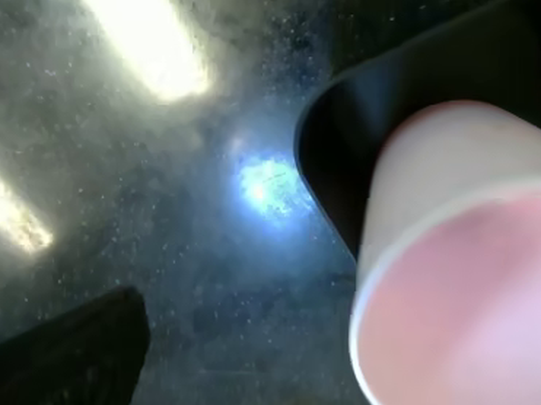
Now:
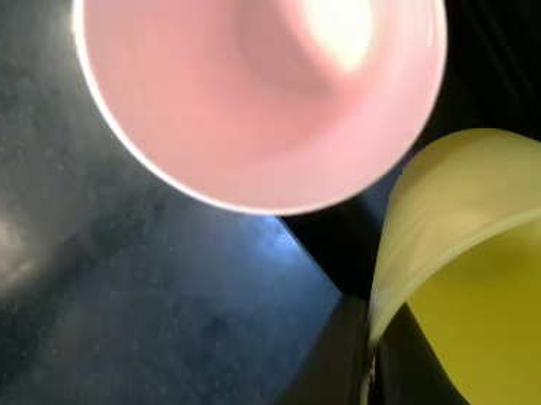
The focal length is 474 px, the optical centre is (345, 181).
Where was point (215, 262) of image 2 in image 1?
[311, 356]
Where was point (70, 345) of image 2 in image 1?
out of view
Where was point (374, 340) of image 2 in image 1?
on the gripper
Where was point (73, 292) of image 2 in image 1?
[165, 368]
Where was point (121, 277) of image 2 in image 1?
[216, 360]
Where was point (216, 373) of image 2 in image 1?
out of view
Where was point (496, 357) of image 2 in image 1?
out of view
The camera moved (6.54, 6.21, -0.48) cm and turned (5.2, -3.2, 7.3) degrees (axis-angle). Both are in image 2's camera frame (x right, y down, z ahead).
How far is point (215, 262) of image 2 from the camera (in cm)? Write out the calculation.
Match in image 1: (311, 356)
Lens distortion: small
Without the rotation = (311, 356) rotated by (-5.2, 3.2, -7.3) degrees = (363, 408)
Shift in x = 363 - 215 = 148 px
Pixels from centre = 363 - 345 = 18 px
Depth = (focal length * move right - pixels from centre * move ahead) / shift = (474 * 6.54 - 18 * (-0.48)) / 148 = (3099.96 - (-8.64)) / 148 = 3108.6 / 148 = 21.0 cm
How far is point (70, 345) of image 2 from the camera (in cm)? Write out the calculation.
Match in image 1: out of view, so can't triangulate
Estimated depth ~ 22.0 cm
